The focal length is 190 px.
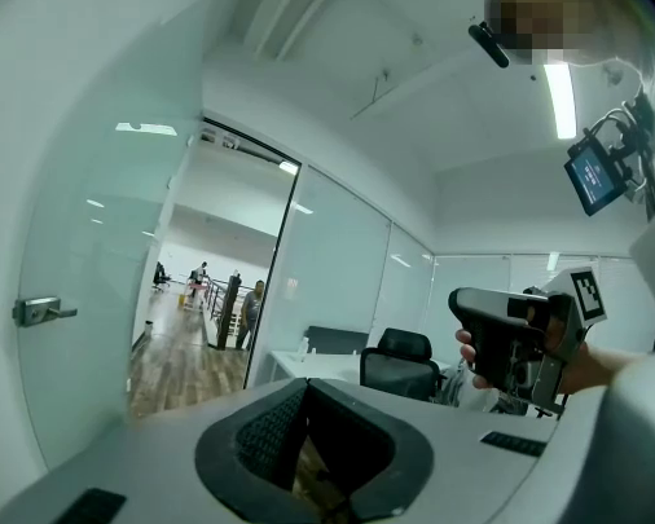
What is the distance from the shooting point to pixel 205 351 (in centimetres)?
244.5

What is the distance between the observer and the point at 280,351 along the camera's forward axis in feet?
4.675

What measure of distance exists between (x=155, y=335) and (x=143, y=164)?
2.992 m

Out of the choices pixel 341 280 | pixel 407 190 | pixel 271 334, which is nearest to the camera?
pixel 271 334

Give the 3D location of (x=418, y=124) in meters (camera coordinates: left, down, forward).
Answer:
(-1.178, -1.760, 2.187)

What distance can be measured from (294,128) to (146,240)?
141.9 cm

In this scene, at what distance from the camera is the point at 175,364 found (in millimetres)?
1757

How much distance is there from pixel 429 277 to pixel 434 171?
70.00 inches

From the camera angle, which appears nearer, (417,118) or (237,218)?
(417,118)

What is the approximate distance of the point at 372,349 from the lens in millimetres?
1147

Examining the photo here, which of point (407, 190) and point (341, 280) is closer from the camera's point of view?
point (341, 280)

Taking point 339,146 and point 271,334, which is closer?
point 271,334

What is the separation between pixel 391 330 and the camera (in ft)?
3.867

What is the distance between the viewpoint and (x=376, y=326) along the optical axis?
2074 millimetres

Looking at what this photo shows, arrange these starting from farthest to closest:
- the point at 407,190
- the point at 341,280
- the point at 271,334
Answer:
the point at 407,190 → the point at 341,280 → the point at 271,334

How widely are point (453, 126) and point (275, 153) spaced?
7.349 feet

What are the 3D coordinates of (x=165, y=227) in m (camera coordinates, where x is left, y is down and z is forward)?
(2.285, -0.564, 2.253)

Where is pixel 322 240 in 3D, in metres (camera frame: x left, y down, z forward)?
(0.038, -0.192, 1.697)

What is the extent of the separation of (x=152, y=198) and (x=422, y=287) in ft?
10.046

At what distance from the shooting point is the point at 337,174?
1.788 metres

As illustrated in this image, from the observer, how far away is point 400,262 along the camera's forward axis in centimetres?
236.4

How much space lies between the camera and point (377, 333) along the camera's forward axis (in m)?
2.087

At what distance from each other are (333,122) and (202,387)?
10.007 ft
